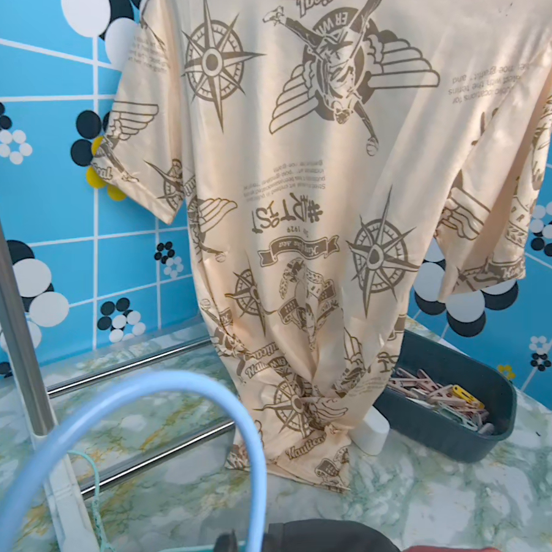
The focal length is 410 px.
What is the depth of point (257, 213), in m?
0.486
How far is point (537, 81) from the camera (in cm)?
31.5
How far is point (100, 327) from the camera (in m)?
0.700
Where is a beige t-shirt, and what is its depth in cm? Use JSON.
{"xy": [338, 113], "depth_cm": 40.1}
